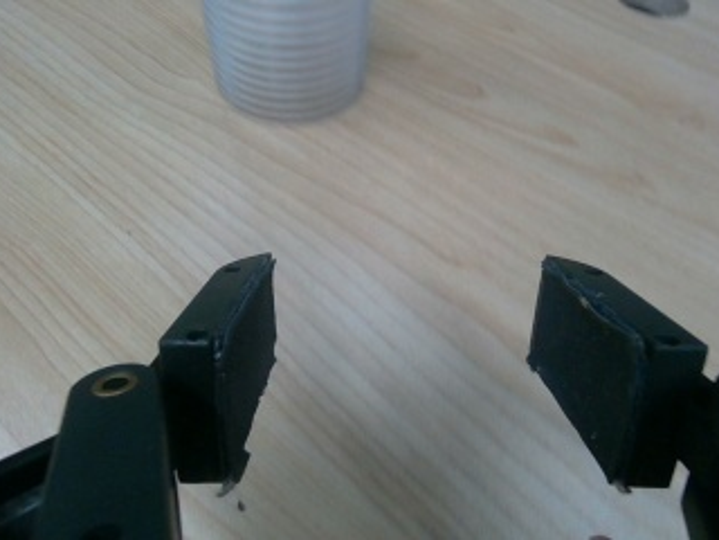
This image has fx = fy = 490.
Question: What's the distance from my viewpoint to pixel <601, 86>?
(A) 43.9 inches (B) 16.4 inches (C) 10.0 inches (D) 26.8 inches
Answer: C

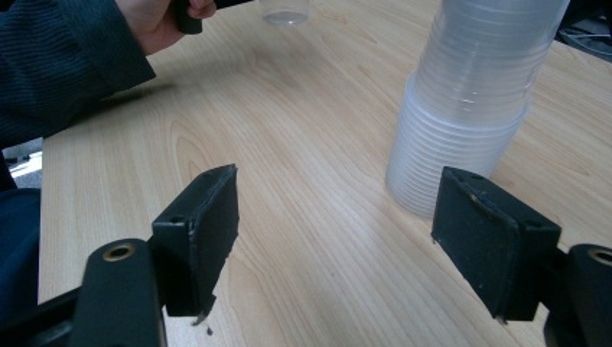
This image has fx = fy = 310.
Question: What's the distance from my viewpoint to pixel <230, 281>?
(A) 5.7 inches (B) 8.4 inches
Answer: B

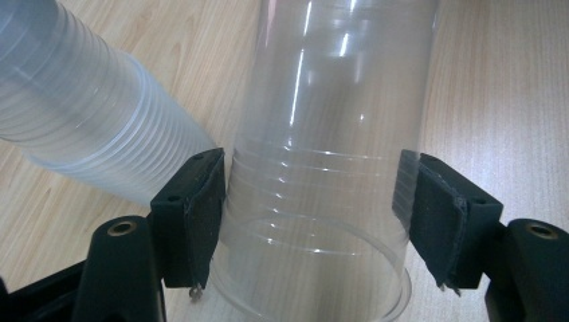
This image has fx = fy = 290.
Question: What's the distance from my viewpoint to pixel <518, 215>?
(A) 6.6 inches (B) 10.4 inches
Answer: A

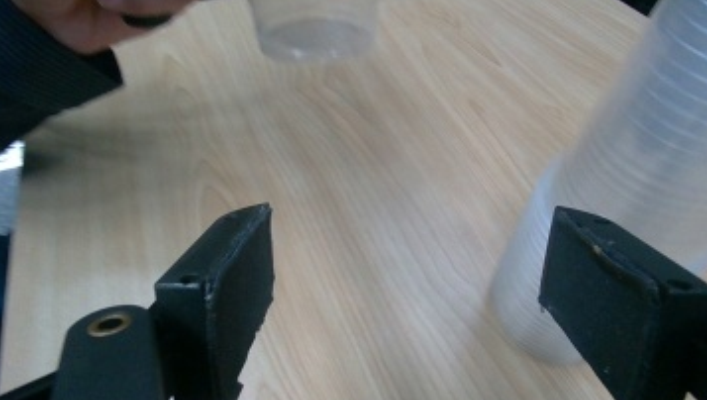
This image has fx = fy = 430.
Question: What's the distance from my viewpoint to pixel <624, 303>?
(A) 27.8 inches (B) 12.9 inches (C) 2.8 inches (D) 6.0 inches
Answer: C

